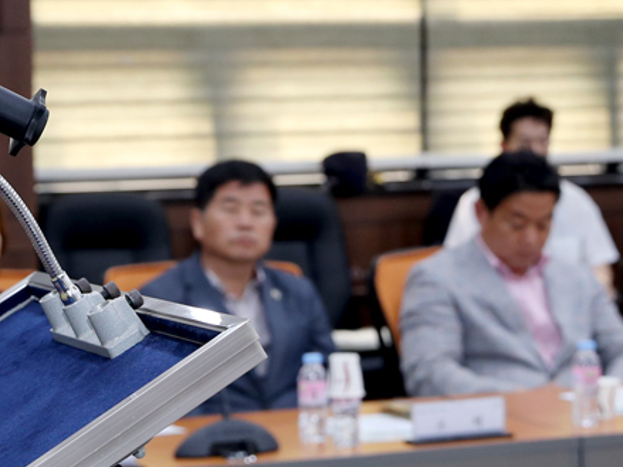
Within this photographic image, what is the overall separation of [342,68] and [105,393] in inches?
204

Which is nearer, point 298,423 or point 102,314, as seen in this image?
point 102,314

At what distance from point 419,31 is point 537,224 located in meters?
2.66

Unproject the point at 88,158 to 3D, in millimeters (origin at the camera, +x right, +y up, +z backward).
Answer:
(-879, 297, -5823)

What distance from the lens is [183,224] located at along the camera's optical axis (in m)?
5.77

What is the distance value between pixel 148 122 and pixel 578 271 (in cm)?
240

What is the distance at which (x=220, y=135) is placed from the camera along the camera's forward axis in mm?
6038

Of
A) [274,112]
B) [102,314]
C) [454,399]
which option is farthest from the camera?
[274,112]

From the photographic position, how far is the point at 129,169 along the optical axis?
5.88 metres

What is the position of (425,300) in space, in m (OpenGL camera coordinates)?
(0.28, -0.17, -3.78)

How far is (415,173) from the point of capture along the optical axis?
6.36 meters

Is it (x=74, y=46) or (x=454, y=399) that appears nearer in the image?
(x=454, y=399)

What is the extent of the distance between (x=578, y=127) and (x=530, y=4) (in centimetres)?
58

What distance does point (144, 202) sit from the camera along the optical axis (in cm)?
497

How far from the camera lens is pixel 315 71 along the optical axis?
20.2 ft

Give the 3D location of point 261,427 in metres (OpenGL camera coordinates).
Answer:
(-0.09, -0.35, -2.70)

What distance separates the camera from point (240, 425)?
264cm

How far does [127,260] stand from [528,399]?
1.98 metres

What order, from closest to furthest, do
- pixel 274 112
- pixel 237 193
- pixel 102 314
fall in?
pixel 102 314, pixel 237 193, pixel 274 112

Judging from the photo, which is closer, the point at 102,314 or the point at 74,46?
the point at 102,314

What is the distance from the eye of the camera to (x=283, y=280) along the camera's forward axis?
149 inches

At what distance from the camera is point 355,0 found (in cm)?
622

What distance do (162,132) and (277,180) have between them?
52cm
